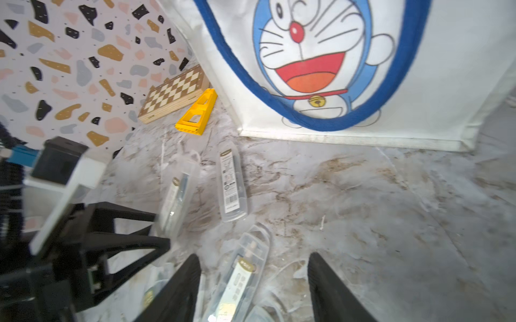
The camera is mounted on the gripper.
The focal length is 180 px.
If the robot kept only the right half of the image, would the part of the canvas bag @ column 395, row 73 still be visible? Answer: yes
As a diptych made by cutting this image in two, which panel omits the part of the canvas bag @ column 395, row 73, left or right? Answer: left
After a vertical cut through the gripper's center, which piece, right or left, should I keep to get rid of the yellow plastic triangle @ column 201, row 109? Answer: right
